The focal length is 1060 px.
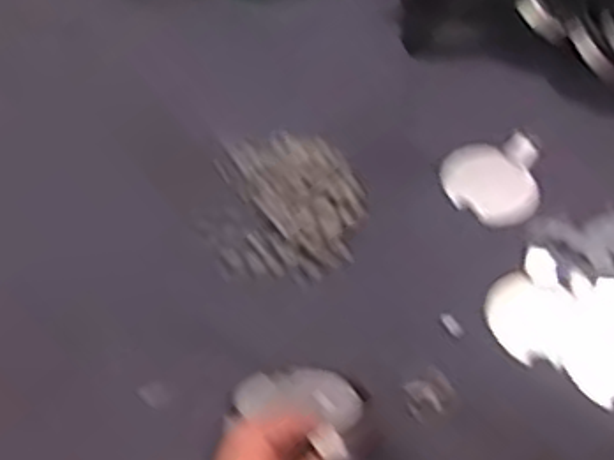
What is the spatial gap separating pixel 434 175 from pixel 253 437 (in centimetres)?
25.8

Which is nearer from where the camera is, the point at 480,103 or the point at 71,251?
the point at 71,251

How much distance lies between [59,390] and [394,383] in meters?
0.17

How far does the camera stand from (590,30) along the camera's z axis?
697 millimetres

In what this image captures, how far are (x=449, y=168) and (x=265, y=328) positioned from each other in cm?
16.7

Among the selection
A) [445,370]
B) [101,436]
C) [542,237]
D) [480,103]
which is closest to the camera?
[101,436]

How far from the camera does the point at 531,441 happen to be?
0.52 meters

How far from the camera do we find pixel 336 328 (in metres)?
0.56

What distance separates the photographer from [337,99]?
27.12 inches

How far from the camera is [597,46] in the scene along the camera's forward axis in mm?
693

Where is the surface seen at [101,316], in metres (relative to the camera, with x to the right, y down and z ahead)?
(-0.104, 0.044, 0.547)

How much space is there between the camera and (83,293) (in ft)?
1.82

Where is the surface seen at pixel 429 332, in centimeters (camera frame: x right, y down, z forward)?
(6.6, 5.5, 57.3)

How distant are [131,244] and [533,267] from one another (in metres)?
0.23

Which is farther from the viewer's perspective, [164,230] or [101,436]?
[164,230]

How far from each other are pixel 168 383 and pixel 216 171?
151mm

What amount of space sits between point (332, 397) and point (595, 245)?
0.21m

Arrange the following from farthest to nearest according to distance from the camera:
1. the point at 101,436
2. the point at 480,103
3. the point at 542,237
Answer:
the point at 480,103 > the point at 542,237 > the point at 101,436

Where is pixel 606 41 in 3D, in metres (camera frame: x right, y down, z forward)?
(0.197, -0.125, 0.689)

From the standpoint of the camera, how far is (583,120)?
2.275ft

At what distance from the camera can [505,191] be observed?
0.64 meters

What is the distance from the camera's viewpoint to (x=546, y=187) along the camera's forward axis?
641mm

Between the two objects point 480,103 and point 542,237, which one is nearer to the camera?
point 542,237
